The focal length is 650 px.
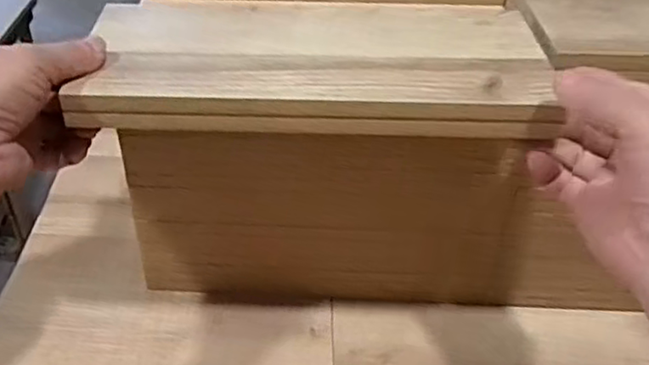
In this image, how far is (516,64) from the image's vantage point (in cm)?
44.0

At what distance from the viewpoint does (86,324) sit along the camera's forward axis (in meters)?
0.551

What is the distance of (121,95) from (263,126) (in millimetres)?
88

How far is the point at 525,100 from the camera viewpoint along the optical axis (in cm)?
40.0

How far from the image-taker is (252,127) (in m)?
0.403

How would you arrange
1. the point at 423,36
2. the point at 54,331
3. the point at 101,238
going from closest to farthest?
the point at 423,36, the point at 54,331, the point at 101,238

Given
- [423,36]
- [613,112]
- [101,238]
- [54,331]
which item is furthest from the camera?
[101,238]

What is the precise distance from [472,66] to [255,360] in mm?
286

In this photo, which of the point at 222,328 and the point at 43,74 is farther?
the point at 222,328

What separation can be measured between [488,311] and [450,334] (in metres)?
0.044

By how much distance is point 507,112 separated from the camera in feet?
1.326

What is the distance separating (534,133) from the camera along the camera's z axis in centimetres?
41.3

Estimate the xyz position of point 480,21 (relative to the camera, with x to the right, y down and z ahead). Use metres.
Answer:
(0.109, -0.113, 0.490)

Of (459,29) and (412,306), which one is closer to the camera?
(459,29)

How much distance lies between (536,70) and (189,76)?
217mm

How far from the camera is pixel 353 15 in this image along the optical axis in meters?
0.488

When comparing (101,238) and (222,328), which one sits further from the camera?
(101,238)

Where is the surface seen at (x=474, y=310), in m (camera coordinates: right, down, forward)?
(0.131, 0.114, 0.587)

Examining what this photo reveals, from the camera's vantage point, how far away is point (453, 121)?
0.407m

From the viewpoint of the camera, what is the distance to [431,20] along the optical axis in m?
0.487

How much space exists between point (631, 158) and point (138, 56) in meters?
0.294

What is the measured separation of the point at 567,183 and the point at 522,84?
0.220 feet

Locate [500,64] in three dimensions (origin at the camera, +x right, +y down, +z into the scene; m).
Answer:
(0.110, -0.074, 0.438)
